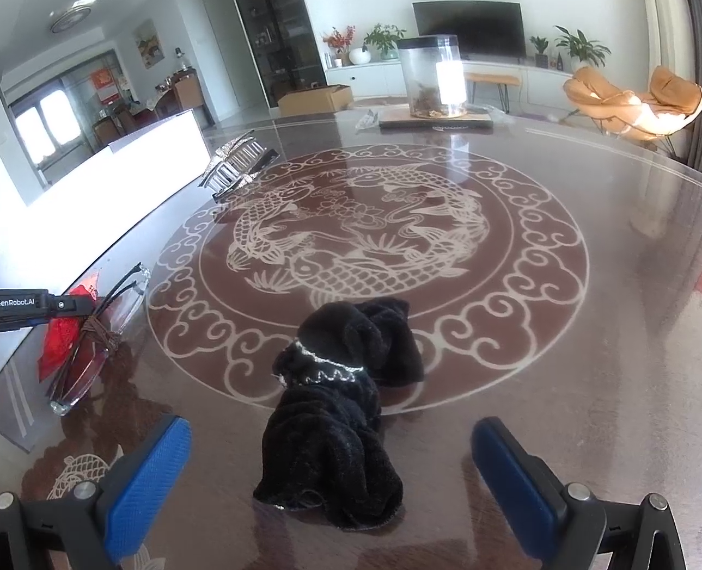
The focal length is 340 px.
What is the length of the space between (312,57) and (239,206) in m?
3.27

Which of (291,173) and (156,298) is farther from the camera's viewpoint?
(291,173)

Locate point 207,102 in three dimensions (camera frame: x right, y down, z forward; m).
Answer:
(-1.881, -2.553, 3.778)

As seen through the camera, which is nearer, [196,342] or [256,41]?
[196,342]

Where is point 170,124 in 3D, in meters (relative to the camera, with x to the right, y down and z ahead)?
(-0.241, -0.229, 0.375)

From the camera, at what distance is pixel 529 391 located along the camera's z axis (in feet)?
0.42

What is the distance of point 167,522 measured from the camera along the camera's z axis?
104 mm

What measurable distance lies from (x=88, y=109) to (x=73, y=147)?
68.9cm

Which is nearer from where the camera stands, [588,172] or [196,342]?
[196,342]

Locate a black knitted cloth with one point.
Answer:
(339, 411)

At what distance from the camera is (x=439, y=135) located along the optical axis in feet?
1.25

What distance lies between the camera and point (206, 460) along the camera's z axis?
0.420 feet

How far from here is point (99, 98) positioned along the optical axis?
12.176ft

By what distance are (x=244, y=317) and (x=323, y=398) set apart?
10.7cm

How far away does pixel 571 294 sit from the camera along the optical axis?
0.16 m

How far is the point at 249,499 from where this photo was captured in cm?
11.3

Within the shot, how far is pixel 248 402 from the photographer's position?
0.15 metres

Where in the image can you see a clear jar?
[432, 75]

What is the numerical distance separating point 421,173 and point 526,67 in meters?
2.56

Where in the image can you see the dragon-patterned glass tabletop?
[567,329]
